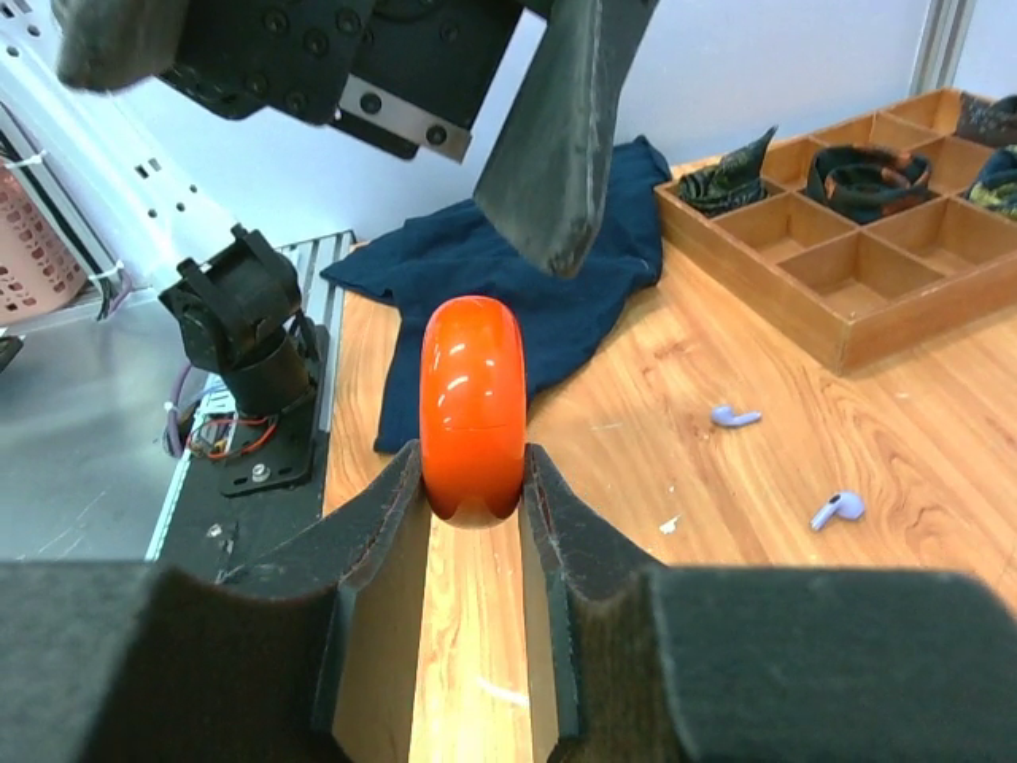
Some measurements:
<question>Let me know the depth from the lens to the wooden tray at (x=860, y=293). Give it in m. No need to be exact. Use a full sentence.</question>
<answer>Measured from the camera, the wooden tray at (x=860, y=293) is 0.50 m away.</answer>
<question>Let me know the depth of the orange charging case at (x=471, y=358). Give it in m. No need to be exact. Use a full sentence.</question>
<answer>Measured from the camera, the orange charging case at (x=471, y=358) is 0.12 m away.</answer>
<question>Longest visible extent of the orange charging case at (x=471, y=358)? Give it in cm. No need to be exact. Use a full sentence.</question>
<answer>Tip to tip, the orange charging case at (x=471, y=358) measures about 5 cm.</answer>
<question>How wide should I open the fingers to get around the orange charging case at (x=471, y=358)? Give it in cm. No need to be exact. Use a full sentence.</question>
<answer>The orange charging case at (x=471, y=358) is roughly 2 cm across.</answer>
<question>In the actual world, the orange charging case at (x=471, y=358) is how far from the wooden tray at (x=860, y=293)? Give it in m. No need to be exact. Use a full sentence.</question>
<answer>The orange charging case at (x=471, y=358) and the wooden tray at (x=860, y=293) sit about 0.49 m from each other.</answer>
